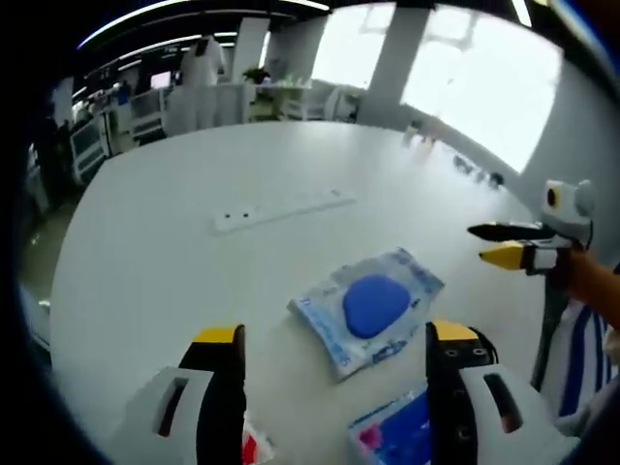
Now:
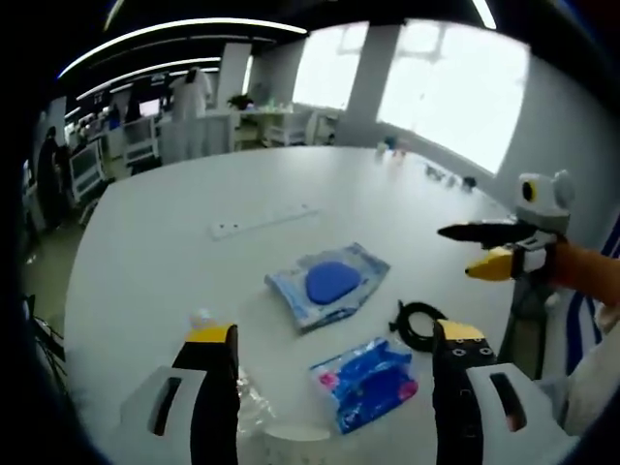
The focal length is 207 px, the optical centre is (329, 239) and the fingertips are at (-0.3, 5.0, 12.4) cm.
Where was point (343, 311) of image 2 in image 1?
[392, 347]
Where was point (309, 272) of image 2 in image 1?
[348, 291]
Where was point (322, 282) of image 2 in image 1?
[365, 305]
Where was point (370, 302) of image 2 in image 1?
[420, 332]
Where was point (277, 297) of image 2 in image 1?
[305, 330]
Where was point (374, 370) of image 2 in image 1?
[427, 425]
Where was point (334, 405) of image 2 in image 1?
out of view
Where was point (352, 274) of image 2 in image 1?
[400, 293]
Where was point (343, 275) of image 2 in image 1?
[389, 295]
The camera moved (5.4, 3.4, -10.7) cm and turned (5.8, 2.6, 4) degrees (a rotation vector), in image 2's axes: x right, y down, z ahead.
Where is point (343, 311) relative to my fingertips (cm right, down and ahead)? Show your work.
Same point in image 1: (392, 347)
Lens distortion: too large to triangulate
Depth ≈ 31.6 cm
Right of the camera ≈ 2.2 cm
Down from the camera ≈ 11.6 cm
Offset = (right, down, depth) − fingertips = (2.2, 11.6, 31.6) − (-0.3, 5.0, 12.4) = (2.5, 6.6, 19.2) cm
Between the fingers? no
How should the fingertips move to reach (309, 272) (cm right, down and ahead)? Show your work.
Same point in image 1: (348, 291)
Lens distortion: small
Corrected for the turn = (348, 291) rotated by (-5.8, -2.6, -4) degrees = (343, 313)
Disparity in y = 313 − 272 = 41 px
Pixels from centre = 313 − 239 = 74 px
Depth = (focal length × move down − pixels from centre × move ahead) ÷ disparity = (207 × 3.4 − 74 × (-10.7)) ÷ 41 = (703.8 − (-791.8)) ÷ 41 = 1495.6 ÷ 41 = 36.5 cm
Right of the camera ≈ -3.6 cm
Down from the camera ≈ 6.0 cm
Offset = (right, down, depth) − fingertips = (-3.6, 6.0, 36.5) − (-0.3, 5.0, 12.4) = (-3.3, 1.0, 24.1) cm
Between the fingers? no
